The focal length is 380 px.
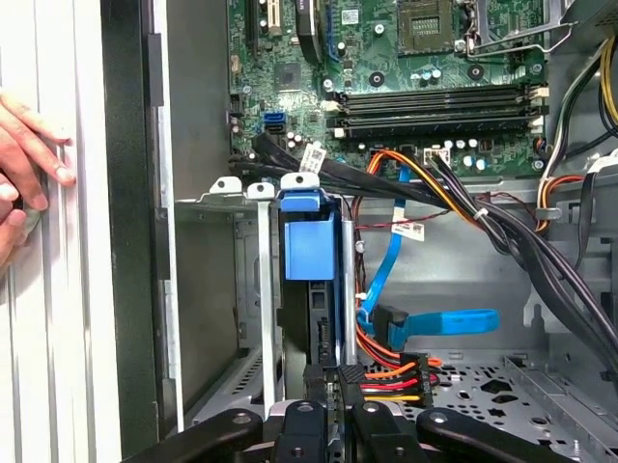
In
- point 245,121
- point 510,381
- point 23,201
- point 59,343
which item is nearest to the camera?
point 510,381

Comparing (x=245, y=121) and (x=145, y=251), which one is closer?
(x=145, y=251)

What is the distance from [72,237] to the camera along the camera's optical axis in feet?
1.18

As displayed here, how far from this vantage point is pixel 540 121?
26.5cm

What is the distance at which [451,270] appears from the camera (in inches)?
12.43

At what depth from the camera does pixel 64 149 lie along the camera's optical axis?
1.176ft

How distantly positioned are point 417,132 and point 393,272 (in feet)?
0.38

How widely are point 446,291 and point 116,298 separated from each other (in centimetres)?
25.0

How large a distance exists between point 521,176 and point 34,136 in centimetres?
41.5

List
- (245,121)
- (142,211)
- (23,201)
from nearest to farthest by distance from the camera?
(142,211), (245,121), (23,201)

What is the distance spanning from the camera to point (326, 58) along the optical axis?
301 millimetres

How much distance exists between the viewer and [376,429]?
0.10 m

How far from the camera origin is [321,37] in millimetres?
266

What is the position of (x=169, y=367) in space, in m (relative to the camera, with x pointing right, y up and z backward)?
(-0.061, -0.059, -0.170)

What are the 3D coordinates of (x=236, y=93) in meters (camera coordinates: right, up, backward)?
(-0.058, 0.117, -0.313)

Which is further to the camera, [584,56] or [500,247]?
[584,56]

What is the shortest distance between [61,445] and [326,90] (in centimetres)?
41.4

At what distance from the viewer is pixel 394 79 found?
29.9 cm

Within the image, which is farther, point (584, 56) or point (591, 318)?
point (584, 56)

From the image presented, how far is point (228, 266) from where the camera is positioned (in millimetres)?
311

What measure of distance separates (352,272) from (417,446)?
3.86 inches

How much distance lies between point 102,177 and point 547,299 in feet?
1.19

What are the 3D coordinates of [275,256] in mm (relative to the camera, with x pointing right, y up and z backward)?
(-14, -9, -179)
